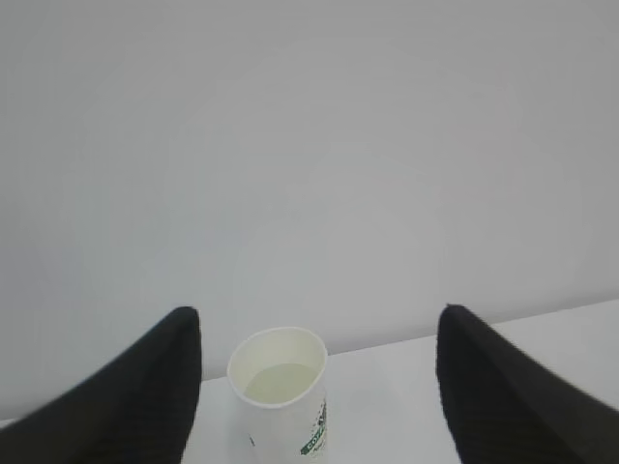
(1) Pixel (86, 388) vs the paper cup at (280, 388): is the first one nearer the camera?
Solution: yep
